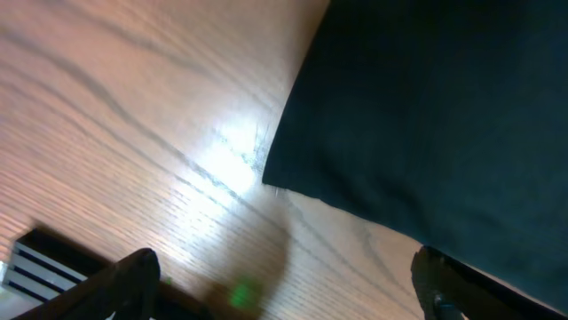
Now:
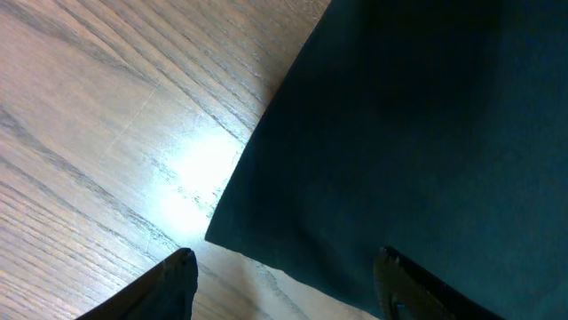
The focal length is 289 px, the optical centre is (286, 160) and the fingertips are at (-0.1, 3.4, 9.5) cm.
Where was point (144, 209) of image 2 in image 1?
[207, 164]
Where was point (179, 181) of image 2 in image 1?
[230, 143]
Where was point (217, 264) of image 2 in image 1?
[260, 204]
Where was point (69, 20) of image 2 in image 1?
[154, 36]
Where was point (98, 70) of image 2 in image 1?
[172, 68]
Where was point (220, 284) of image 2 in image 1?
[262, 218]
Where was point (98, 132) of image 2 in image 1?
[174, 112]
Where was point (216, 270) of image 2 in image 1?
[259, 209]
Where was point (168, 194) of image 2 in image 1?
[223, 152]
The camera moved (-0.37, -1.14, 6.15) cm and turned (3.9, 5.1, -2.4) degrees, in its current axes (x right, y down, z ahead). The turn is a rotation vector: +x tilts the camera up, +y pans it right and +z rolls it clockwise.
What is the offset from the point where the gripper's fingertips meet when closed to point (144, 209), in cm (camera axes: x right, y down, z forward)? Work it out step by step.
Match in image 1: (207, 164)
Lens distortion: small
With the camera's turn undone = (207, 164) rotated by (-3.9, -5.1, 2.4) degrees = (178, 180)
Shift in x = 178 − 144 = 34 px
Pixels from centre = 178 − 286 = -108 px
Depth = (focal length × move right − pixels from centre × move ahead) ÷ shift = (289 × (-0.37) − (-108) × 6.15) ÷ 34 = (-106.93 − (-664.2)) ÷ 34 = 557.27 ÷ 34 = 16.4 cm
Right of the camera = (x − centre x) × depth ÷ focal length = (144 − 286) × 16.4 ÷ 289 = -8.1 cm
Down from the camera = (y − centre y) × depth ÷ focal length = (209 − 160) × 16.4 ÷ 289 = 2.8 cm
Offset = (right, down, depth) − fingertips = (-8.1, 2.8, 16.4) − (-0.1, 3.4, 9.5) = (-8.0, -0.6, 6.9) cm
Between the fingers? no
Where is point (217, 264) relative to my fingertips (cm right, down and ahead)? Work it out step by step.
Match in image 1: (260, 204)
Lens distortion: small
With the camera's turn undone = (260, 204) rotated by (-3.9, -5.1, 2.4) degrees = (231, 223)
Shift in y = 223 − 264 = -41 px
Pixels from centre = 223 − 160 = 63 px
Depth = (focal length × move down − pixels from centre × move ahead) ÷ shift = (289 × (-1.14) − 63 × 6.15) ÷ (-41) = (-329.46 − 387.45) ÷ (-41) = -716.91 ÷ (-41) = 17.5 cm
Right of the camera = (x − centre x) × depth ÷ focal length = (217 − 286) × 17.5 ÷ 289 = -4.2 cm
Down from the camera = (y − centre y) × depth ÷ focal length = (264 − 160) × 17.5 ÷ 289 = 6.3 cm
Offset = (right, down, depth) − fingertips = (-4.2, 6.3, 17.5) − (-0.1, 3.4, 9.5) = (-4.1, 2.9, 8.0) cm
Between the fingers? no
